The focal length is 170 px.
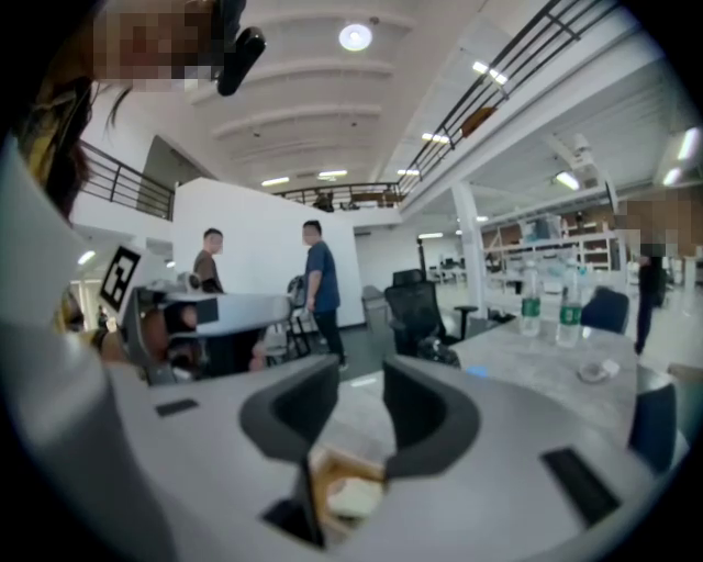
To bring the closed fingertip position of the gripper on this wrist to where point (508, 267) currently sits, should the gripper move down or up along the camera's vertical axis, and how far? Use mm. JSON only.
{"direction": "up", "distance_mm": 165}

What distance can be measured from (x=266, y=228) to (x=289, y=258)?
669mm

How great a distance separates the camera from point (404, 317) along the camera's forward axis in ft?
4.637

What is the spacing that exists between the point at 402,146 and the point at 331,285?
6.620m

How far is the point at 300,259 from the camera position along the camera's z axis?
2.728m

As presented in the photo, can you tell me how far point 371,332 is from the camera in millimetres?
2840

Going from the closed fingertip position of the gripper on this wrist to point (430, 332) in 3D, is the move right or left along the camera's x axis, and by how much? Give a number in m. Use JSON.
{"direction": "right", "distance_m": 0.679}

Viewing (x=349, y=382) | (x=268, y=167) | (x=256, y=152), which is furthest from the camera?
(x=268, y=167)

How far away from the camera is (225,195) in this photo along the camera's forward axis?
7.912 feet

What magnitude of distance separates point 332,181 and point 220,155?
475.0cm

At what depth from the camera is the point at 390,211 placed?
4.515 m

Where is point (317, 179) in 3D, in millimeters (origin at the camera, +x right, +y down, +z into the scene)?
(-1698, -4434, 6870)

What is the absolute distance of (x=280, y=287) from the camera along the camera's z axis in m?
2.656

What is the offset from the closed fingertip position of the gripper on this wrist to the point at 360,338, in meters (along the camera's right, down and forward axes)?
(0.104, 0.987, 2.517)

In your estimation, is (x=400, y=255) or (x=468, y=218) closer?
(x=468, y=218)

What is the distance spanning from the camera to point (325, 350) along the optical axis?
2310 mm

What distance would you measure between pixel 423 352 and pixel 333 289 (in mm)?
1541

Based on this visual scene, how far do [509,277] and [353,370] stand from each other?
229.2cm

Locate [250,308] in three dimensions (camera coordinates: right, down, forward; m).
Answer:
(-0.085, 0.027, 0.121)

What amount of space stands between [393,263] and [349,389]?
543.0cm

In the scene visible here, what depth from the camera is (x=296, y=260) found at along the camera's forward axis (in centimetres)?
271.3

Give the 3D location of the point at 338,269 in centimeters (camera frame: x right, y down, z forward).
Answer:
(-28.7, -11.3, 292.2)

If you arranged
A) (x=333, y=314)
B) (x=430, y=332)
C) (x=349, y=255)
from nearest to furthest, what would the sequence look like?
(x=430, y=332), (x=333, y=314), (x=349, y=255)

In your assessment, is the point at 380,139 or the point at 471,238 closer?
the point at 471,238

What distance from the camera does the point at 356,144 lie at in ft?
17.699

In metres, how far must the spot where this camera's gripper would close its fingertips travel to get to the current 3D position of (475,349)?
0.727
